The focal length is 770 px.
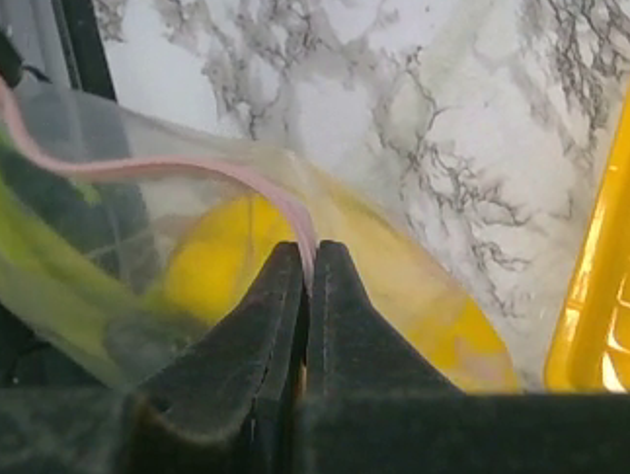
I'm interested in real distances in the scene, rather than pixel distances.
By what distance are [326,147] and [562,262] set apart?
0.562 feet

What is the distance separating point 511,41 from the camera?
49.8 cm

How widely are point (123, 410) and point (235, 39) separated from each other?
0.555m

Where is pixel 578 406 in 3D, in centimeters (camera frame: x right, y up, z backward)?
(1.2, -0.7, -3.4)

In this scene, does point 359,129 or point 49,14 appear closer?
point 359,129

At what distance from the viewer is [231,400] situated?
0.254 feet

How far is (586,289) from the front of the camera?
373 mm

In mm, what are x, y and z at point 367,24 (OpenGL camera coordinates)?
(38, 153, -538)

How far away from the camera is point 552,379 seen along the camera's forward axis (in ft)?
1.194

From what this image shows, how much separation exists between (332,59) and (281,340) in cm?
46.3

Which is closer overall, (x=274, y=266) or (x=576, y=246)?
(x=274, y=266)

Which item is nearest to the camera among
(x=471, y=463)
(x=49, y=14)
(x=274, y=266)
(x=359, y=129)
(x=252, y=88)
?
(x=471, y=463)

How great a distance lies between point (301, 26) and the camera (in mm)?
555

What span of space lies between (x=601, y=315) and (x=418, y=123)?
0.169 m

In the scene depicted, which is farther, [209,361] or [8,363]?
[8,363]

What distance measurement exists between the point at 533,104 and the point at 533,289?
0.121m

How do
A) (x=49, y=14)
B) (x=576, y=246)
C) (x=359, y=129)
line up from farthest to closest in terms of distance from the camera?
(x=49, y=14) > (x=359, y=129) > (x=576, y=246)

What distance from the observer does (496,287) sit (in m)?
0.449

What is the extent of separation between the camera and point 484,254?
45.7cm

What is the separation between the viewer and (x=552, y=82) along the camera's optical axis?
18.89 inches

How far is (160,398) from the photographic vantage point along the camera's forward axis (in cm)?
7.7

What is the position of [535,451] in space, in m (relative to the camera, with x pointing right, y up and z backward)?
(0.009, -0.009, -0.033)
